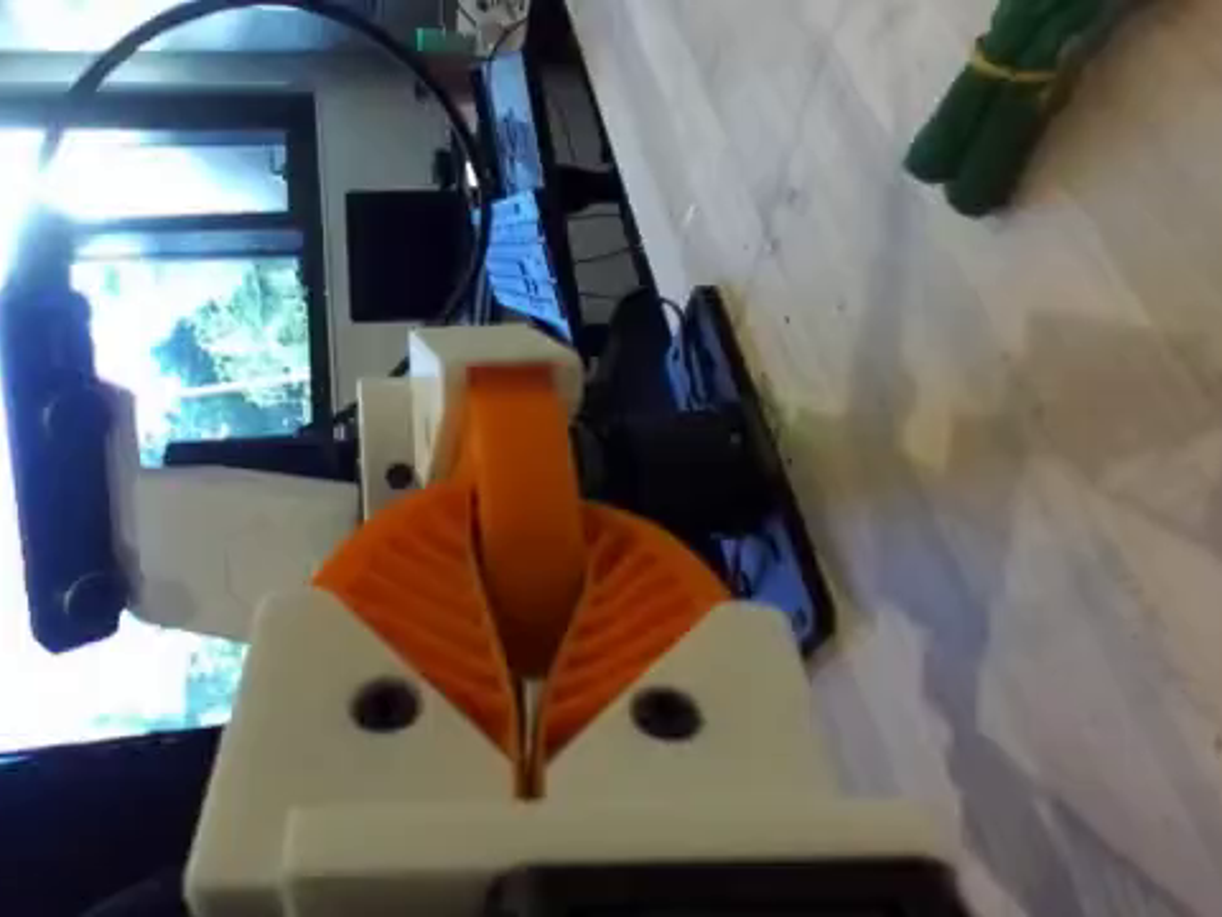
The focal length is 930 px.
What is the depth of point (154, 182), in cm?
332.2
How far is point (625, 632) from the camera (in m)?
0.16
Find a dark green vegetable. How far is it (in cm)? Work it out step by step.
Position in the image: (996, 115)
Edge pixels: (968, 62), (1053, 112)
Size in the image = √((1053 - 968)² + (112 - 62)²) = 99 px
Real size ≈ 2.9 cm
Depth = focal length · real size / size in the image = 930 · 2.9 / 99 = 27.2 cm
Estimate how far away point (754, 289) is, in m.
0.48
